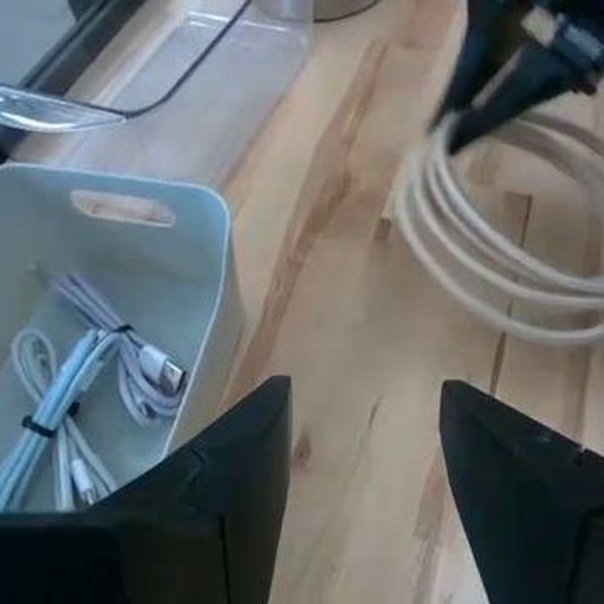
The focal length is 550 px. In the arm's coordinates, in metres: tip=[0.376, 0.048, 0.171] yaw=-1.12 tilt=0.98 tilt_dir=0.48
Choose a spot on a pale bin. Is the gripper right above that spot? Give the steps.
Pale bin: pixel (170, 252)
Going straight down, the gripper lands at: (354, 565)
Error right in the picture ≈ -0.094 m
Error up in the picture ≈ 0.148 m
Picture right, in the arm's axes = (cos(yaw), sin(yaw)) = (cos(-1.12), sin(-1.12)) = (0.436, -0.900)
Picture up, in the arm's axes = (-sin(yaw), cos(yaw)) = (0.900, 0.436)
Move = error right · picture right + error up · picture up = -0.094 · (0.436, -0.900) + 0.148 · (0.900, 0.436) = (0.092, 0.149) m
New position = tip + move = (0.376, 0.048) + (0.092, 0.149) = (0.468, 0.197) m
Distance to move = √(0.092² + 0.149²) = 0.175 m
Lined up (within 0.02 m)? 0.175 ≥ 0.02, so no
